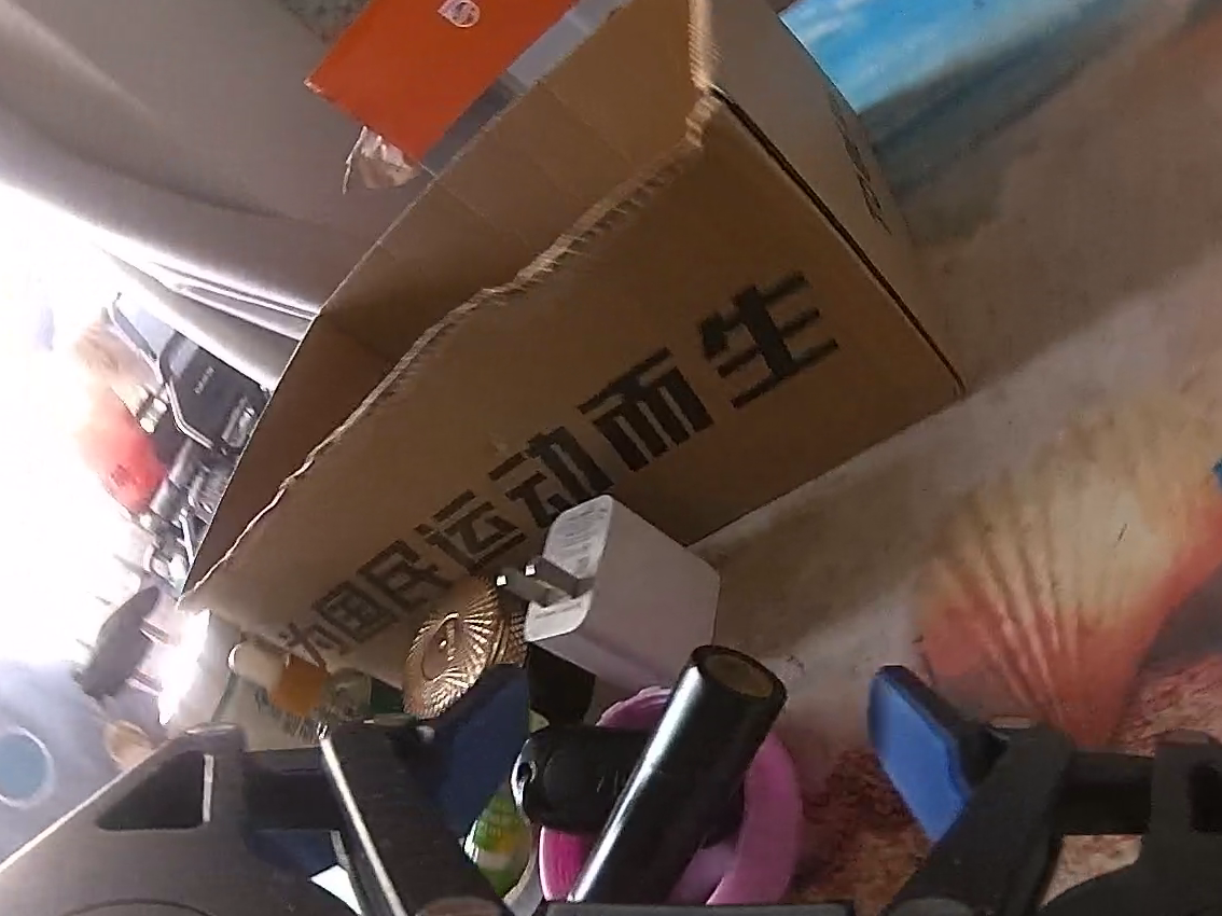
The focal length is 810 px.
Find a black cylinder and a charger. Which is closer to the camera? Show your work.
Black cylinder: at (686, 773), depth ≈ 15.2 cm
Charger: at (622, 606), depth ≈ 22.7 cm
Depths: 15.2 < 22.7
Closer: black cylinder
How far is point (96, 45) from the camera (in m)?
1.024
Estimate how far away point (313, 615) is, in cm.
31.8
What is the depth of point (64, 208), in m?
1.024
